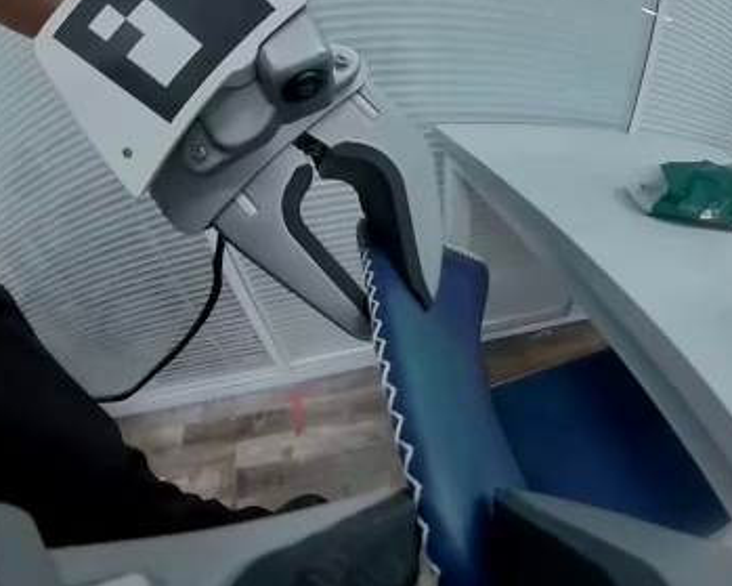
Relative to the camera, point (630, 330) sits at a depth of 18 cm.
By my estimate, point (303, 236) is 16 cm from the camera.
The depth at point (676, 419) is 15 cm.
